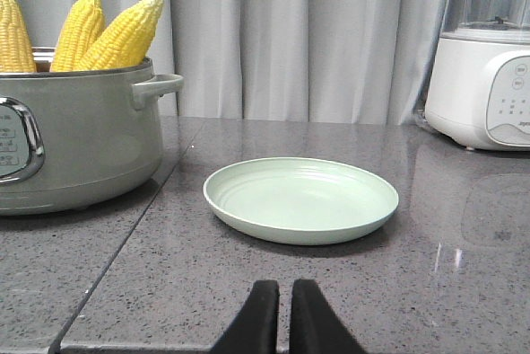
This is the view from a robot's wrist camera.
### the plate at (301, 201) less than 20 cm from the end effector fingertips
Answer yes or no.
No.

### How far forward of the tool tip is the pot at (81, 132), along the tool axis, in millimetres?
About 291 mm.

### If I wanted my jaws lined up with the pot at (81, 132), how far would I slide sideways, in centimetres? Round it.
18 cm left.

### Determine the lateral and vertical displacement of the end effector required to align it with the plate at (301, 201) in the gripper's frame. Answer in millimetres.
20 mm right, 101 mm down.

